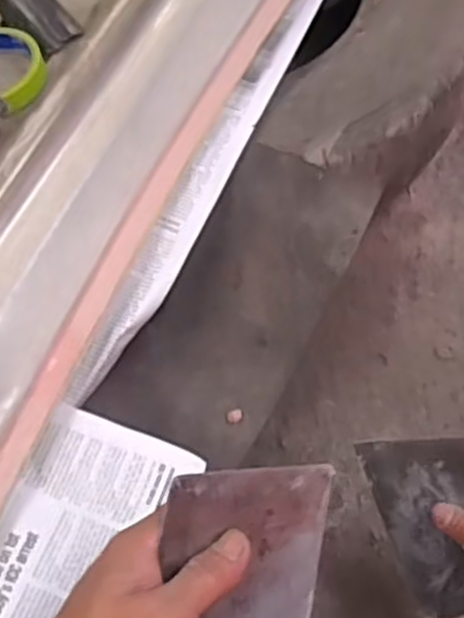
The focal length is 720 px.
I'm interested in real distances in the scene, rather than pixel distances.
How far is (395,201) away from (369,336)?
174mm

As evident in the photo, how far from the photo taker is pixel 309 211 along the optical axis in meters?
0.594

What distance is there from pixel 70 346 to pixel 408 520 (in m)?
0.276

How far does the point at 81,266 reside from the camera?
1.714 feet

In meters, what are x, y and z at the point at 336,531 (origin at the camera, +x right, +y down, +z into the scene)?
(0.094, 0.200, 0.647)

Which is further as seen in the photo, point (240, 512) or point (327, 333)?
point (327, 333)

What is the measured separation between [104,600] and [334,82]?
0.490m

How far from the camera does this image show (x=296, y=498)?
38.3cm

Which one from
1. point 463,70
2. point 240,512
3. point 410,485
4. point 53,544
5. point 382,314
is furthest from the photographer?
point 382,314

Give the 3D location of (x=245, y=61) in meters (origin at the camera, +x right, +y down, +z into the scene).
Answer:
(0.012, -0.216, 0.618)

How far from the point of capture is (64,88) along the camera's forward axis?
545 mm

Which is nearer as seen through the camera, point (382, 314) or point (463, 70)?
point (463, 70)

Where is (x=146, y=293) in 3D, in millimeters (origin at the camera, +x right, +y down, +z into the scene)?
(-64, -12, 539)

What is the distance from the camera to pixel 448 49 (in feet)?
2.174

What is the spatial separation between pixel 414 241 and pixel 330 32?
0.780 feet

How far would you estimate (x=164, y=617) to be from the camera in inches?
12.33

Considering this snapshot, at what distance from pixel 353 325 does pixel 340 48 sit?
0.278m

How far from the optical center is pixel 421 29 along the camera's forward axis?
674 mm

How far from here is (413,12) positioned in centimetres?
68.9

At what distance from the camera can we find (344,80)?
0.641m

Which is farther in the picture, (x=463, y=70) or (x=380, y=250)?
(x=380, y=250)

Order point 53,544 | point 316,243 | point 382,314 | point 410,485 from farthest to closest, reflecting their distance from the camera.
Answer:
1. point 382,314
2. point 316,243
3. point 410,485
4. point 53,544

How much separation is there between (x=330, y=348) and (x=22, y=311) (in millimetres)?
334
